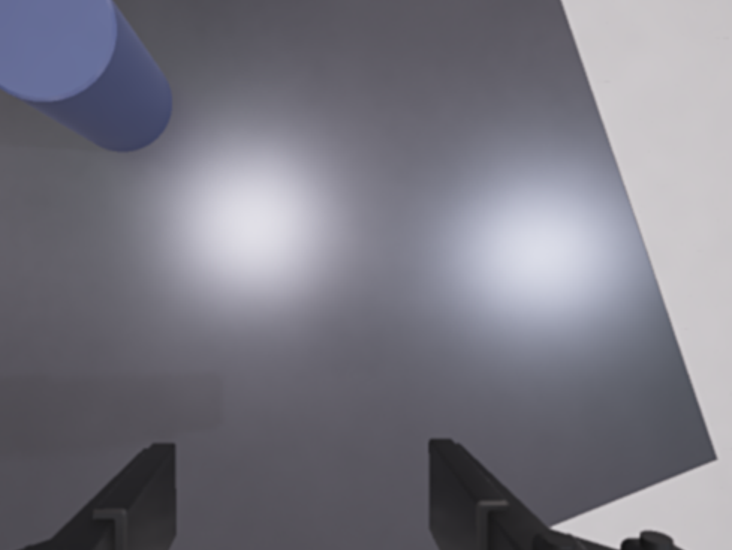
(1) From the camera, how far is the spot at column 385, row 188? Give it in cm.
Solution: 25.7
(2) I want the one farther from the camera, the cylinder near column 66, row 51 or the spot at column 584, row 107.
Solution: spot at column 584, row 107
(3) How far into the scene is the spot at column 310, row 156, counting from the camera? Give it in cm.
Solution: 25.1
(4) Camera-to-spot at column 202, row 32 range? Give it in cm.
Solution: 24.2
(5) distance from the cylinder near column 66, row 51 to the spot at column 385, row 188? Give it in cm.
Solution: 14.5
